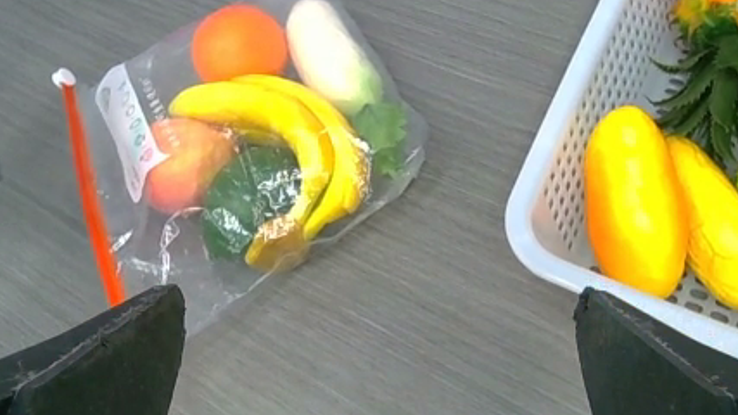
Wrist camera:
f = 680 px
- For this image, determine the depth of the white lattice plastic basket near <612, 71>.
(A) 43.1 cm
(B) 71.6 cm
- A
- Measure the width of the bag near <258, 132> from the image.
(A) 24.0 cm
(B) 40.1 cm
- A
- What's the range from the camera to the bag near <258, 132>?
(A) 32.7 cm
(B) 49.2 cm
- B
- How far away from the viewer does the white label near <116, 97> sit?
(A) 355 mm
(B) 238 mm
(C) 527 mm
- C
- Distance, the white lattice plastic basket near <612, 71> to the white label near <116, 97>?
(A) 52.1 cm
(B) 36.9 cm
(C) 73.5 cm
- B
